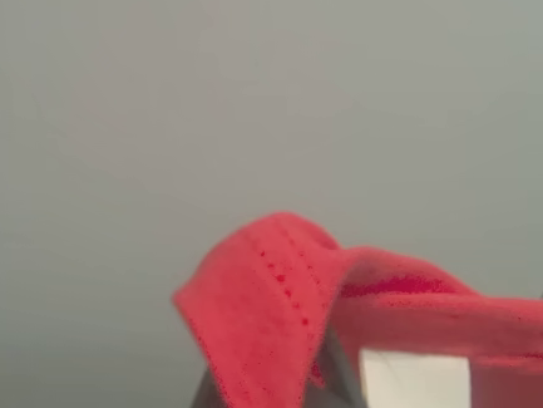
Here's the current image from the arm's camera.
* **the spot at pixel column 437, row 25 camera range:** 484 mm
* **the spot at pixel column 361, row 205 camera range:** 549 mm
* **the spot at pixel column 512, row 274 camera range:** 662 mm
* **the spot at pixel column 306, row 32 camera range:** 448 mm
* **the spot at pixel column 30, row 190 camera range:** 434 mm
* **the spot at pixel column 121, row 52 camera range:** 406 mm
